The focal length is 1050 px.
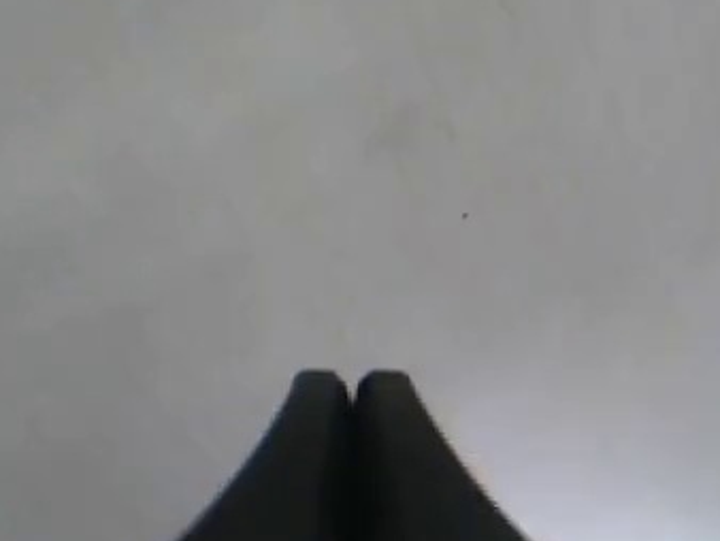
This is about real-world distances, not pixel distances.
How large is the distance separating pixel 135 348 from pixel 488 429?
0.343 feet

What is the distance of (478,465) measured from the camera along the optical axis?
286mm

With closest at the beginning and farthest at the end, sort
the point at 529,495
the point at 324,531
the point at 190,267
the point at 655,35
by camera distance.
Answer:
1. the point at 324,531
2. the point at 190,267
3. the point at 655,35
4. the point at 529,495

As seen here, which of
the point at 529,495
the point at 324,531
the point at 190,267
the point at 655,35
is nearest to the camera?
the point at 324,531

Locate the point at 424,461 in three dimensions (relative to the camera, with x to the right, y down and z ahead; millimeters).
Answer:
(6, 17, 96)

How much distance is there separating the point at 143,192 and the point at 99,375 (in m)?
0.041

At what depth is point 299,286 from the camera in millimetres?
232

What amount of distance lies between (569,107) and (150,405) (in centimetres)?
11.7

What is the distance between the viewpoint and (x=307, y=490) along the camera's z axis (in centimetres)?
8.9

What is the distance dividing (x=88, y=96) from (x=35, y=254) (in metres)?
0.033

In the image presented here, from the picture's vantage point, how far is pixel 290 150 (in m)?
0.215

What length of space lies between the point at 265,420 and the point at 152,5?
102mm

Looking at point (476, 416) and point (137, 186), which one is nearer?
point (137, 186)

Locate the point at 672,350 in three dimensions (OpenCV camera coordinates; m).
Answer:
(0.088, 0.022, 0.303)

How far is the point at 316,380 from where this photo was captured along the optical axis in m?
0.115

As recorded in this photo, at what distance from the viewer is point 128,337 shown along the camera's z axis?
218 millimetres

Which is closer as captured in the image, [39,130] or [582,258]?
[39,130]

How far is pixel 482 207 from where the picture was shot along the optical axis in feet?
0.811

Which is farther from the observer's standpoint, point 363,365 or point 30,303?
point 363,365

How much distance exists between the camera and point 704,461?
1.094 feet

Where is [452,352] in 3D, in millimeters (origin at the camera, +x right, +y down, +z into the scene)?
(23, 20, 264)

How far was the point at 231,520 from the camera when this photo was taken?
0.276 feet

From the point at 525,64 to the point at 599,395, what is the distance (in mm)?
106
